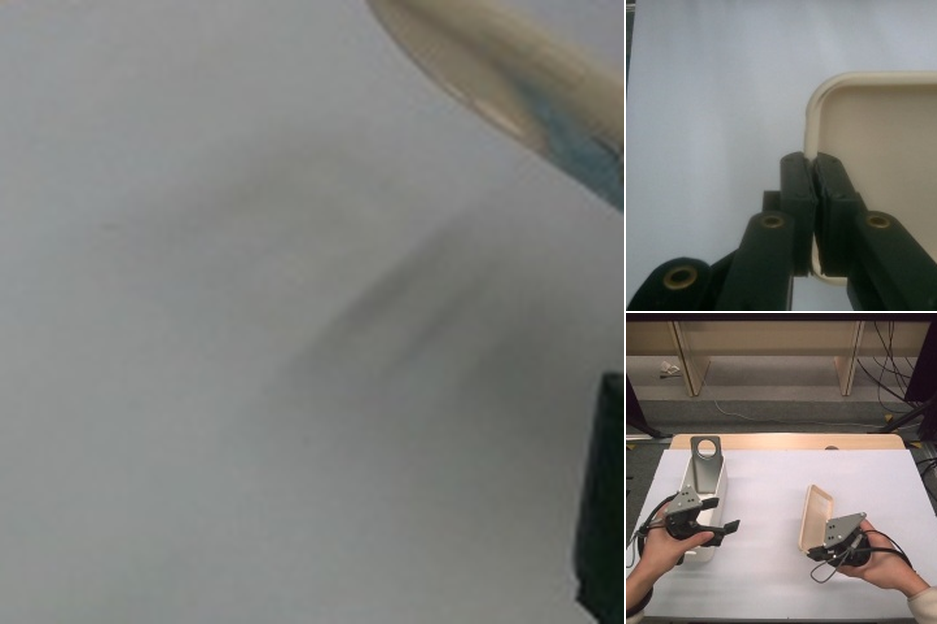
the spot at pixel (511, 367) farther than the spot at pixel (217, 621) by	96 mm
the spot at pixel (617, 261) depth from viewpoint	388 mm
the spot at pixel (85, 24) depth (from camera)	462 mm
